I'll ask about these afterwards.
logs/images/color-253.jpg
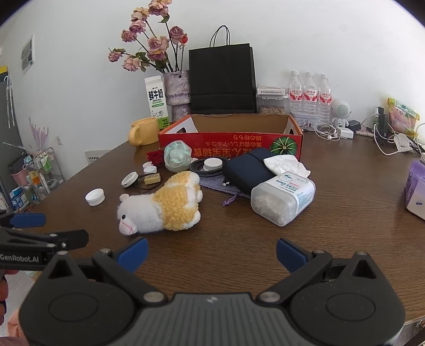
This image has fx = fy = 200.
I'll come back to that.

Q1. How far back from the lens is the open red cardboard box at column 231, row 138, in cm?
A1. 41.0

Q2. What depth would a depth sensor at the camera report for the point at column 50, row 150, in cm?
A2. 133.7

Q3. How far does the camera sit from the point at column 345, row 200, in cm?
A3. 28.8

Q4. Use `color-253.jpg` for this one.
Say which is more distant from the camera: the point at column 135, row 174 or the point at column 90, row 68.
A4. point at column 90, row 68

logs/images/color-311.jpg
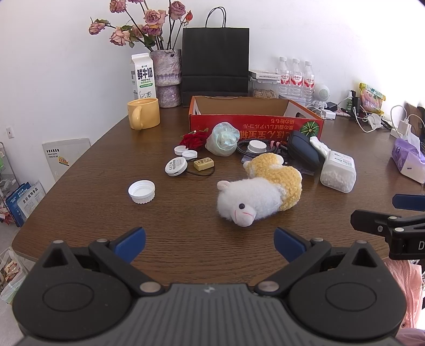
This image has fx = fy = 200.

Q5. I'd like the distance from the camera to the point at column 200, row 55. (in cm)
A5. 66.8

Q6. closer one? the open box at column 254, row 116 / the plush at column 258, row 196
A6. plush

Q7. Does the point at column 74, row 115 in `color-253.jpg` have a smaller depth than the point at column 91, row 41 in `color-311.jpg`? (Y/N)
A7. N

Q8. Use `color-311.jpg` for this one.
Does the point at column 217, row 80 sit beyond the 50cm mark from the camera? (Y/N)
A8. Y

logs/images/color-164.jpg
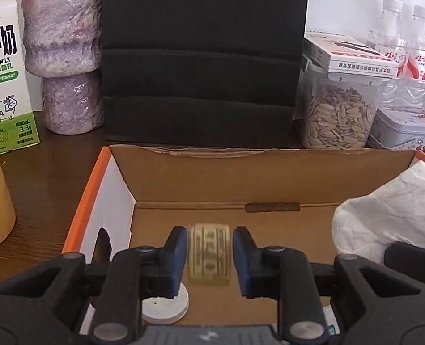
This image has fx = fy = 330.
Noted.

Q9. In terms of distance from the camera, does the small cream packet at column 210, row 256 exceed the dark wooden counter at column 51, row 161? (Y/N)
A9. N

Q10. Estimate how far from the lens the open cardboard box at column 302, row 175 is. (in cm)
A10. 32.1

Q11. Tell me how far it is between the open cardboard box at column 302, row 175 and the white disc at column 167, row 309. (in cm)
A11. 18.1

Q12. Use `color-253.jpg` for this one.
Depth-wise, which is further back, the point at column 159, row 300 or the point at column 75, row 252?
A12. point at column 75, row 252

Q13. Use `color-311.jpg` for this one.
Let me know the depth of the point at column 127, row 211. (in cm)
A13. 27.0

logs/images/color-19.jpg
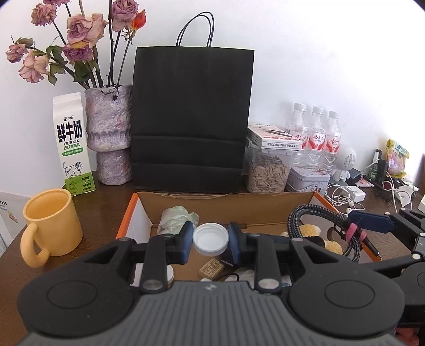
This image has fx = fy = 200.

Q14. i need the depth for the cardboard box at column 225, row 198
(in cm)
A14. 32.1

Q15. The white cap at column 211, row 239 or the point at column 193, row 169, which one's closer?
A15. white cap at column 211, row 239

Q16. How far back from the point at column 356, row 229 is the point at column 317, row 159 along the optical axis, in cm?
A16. 35.3

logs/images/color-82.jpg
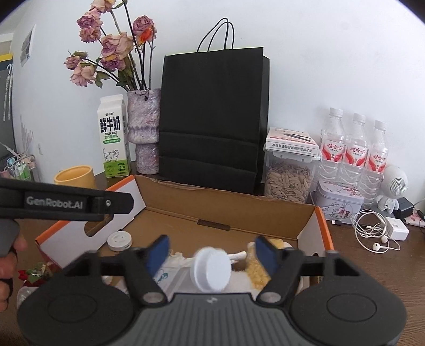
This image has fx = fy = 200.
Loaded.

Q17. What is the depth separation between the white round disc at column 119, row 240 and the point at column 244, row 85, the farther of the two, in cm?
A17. 10.0

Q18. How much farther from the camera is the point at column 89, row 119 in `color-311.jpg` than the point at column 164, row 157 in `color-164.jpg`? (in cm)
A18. 59.6

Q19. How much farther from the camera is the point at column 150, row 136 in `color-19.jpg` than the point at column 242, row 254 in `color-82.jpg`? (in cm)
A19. 20.7

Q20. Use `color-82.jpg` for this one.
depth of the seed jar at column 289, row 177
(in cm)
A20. 38.5

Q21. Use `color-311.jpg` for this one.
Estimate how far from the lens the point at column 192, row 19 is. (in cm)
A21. 67.1

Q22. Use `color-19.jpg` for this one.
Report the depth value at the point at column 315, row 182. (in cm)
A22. 45.0

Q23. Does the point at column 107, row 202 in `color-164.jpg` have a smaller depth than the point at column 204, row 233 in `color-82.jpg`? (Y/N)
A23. Y

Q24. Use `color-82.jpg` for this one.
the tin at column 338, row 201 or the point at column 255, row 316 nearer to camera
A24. point at column 255, row 316

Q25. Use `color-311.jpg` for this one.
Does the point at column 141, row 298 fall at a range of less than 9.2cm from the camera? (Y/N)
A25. Y

